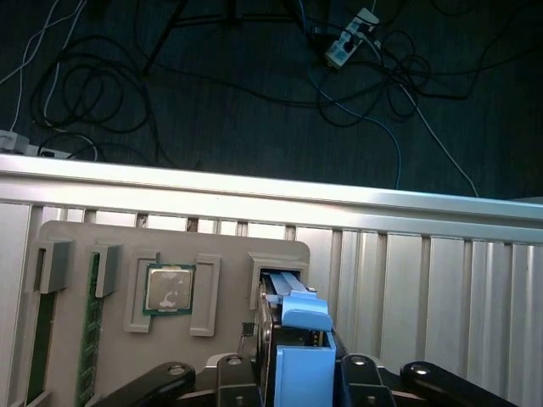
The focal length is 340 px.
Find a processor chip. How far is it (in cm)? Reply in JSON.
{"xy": [168, 286], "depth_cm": 24.9}
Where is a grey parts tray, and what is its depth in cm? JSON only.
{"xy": [76, 259], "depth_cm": 24.8}
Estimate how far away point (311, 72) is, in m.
1.15
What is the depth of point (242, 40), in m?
1.13
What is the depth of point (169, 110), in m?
1.10
